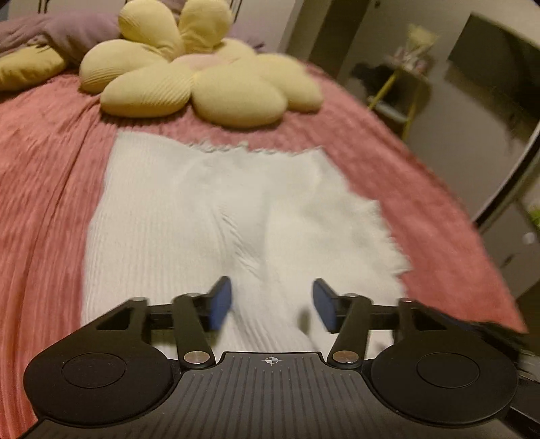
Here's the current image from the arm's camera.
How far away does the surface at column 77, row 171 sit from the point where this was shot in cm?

22.4

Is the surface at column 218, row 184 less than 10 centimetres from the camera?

no

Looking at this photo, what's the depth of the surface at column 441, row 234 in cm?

32.8

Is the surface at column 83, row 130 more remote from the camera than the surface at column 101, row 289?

yes

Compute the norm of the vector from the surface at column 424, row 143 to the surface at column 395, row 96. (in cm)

52.8

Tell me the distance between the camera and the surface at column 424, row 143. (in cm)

172.6

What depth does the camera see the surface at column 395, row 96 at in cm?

186.6

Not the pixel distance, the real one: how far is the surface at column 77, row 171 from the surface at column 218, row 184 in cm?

17.3

